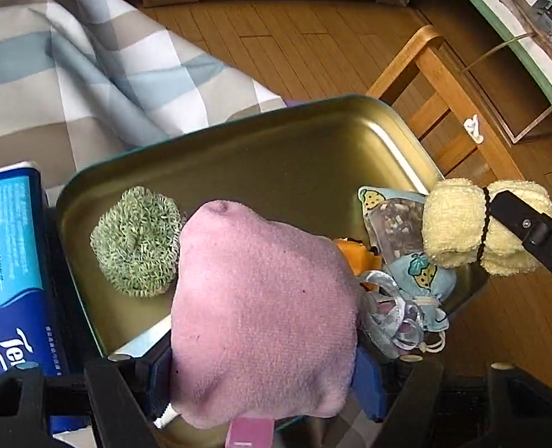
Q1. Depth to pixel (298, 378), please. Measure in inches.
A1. 4.8 inches

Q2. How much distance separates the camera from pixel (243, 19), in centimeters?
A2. 101.6 centimeters

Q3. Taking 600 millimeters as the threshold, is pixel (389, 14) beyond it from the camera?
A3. Yes

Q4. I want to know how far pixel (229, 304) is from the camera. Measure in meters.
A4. 0.122 meters

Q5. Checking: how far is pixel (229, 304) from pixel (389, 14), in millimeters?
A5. 1409 millimeters

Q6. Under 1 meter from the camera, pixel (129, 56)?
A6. Yes

